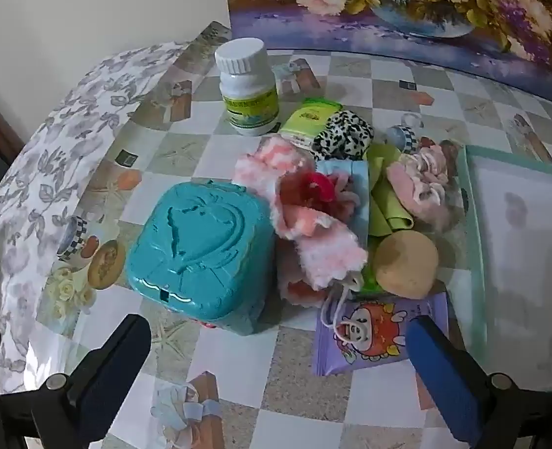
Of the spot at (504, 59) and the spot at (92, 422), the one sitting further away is the spot at (504, 59).
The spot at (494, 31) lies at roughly 30 cm from the camera.
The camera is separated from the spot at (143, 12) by 49 cm.
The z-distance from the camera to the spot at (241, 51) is 25 cm.
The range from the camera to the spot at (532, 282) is 20 cm.
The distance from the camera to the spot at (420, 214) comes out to 22 cm.
